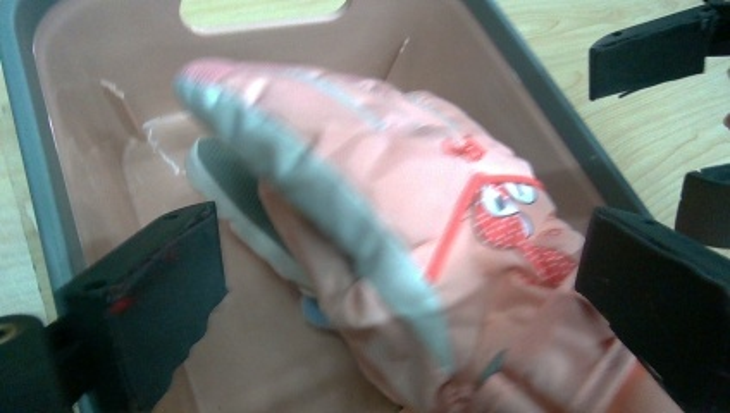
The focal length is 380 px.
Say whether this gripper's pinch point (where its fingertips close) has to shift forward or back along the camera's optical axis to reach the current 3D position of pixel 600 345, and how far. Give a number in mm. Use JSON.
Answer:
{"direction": "back", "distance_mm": 29}

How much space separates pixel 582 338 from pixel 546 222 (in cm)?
3.3

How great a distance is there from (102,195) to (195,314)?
3.94 inches

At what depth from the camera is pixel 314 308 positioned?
17.9cm

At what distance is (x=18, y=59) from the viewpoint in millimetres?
113

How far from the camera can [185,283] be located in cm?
7.1

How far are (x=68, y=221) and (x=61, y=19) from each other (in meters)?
0.078

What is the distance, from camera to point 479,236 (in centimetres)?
10.7

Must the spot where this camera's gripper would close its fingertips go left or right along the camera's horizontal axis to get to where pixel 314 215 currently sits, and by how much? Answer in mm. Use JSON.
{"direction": "left", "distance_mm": 25}

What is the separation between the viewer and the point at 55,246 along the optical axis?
9.5cm

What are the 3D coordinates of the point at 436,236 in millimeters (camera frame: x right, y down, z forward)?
(20, 8, 103)

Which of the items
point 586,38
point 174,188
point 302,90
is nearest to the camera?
point 302,90

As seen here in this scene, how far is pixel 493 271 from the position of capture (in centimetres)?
10.4

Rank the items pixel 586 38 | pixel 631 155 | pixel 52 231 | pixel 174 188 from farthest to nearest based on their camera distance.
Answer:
1. pixel 586 38
2. pixel 631 155
3. pixel 174 188
4. pixel 52 231

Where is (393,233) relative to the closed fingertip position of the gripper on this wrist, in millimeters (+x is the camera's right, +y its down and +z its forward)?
(-2, 0, -12)

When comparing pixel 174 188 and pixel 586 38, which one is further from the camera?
pixel 586 38

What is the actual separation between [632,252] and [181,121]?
210 millimetres

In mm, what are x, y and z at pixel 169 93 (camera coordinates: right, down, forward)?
(-99, -57, 188)

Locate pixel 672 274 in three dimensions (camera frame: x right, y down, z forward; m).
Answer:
(0.052, 0.011, 0.063)

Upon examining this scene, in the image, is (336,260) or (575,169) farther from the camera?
(575,169)

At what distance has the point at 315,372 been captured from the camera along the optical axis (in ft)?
0.566

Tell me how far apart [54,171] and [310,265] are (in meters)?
0.079

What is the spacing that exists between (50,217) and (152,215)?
0.277ft

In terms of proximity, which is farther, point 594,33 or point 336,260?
point 594,33

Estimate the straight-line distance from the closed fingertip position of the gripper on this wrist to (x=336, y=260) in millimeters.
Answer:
21

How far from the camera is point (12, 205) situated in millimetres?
164

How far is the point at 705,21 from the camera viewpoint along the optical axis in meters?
0.131
